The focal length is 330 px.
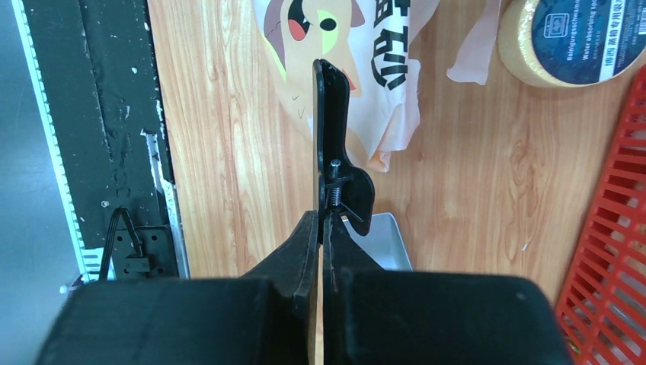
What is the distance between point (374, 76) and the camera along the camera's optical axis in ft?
0.537

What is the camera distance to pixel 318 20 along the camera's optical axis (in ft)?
0.666

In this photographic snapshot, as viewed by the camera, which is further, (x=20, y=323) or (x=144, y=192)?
(x=20, y=323)

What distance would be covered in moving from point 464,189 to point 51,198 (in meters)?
0.450

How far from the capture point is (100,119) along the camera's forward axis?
0.335m

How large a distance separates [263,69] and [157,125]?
0.413 feet

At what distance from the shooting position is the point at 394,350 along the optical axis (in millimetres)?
30

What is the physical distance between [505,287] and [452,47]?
0.323m

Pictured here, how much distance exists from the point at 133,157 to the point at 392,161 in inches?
10.77

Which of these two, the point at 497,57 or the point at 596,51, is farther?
the point at 497,57

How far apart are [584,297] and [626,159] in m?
0.140

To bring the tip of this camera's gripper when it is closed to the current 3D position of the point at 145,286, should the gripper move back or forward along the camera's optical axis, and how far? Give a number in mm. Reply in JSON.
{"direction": "back", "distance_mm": 115}

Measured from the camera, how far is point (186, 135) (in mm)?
341

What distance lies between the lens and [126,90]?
0.330 meters

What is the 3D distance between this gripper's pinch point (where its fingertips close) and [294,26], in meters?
0.137

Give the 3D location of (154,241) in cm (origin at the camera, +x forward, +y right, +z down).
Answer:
(36.7, -18.7, 6.9)

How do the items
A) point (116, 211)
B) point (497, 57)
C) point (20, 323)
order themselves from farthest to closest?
point (20, 323) → point (116, 211) → point (497, 57)

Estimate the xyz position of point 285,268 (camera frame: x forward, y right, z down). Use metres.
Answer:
(0.083, -0.009, 0.022)

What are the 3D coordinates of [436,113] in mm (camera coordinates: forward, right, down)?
(322, 116, -66)

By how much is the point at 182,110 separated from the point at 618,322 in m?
0.437

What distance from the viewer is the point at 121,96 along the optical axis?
0.332 meters

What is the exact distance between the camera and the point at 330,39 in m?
0.200

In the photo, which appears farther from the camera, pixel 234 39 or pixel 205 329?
pixel 234 39

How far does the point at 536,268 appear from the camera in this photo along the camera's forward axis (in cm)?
35.5

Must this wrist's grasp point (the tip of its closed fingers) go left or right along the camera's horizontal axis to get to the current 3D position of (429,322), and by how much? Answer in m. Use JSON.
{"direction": "right", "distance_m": 0.016}

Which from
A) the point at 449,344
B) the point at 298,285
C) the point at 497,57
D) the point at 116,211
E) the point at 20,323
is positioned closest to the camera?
the point at 449,344

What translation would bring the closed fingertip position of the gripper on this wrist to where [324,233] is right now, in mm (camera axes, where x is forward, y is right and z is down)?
(-36, 8, 0)
